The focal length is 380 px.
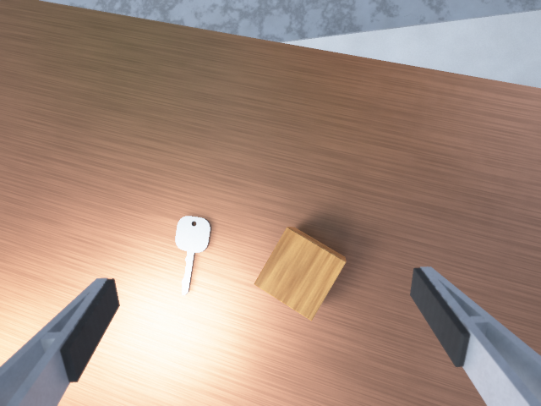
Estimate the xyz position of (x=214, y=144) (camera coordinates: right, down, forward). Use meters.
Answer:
(-0.043, -0.045, 0.288)

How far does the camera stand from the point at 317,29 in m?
1.172

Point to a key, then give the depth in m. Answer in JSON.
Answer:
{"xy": [192, 243], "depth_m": 0.282}

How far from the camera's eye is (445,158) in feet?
0.846

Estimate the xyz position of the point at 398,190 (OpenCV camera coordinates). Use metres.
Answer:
(0.089, -0.009, 0.262)

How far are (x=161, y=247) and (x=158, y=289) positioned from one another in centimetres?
3.2

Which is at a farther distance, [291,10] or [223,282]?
[291,10]

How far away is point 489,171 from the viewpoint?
0.252 meters

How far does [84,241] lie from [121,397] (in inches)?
4.85

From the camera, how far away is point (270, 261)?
23.3cm

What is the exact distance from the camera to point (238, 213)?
281 millimetres

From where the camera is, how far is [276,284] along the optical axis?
0.757ft

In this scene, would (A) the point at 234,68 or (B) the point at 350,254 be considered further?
(A) the point at 234,68

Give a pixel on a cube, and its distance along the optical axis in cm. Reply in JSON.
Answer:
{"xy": [300, 271], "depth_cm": 22.9}

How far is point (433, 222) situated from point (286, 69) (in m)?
0.152

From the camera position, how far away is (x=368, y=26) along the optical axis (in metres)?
1.144

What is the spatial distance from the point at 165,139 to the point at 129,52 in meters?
0.080

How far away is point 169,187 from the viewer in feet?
0.959

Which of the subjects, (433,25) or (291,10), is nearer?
(433,25)
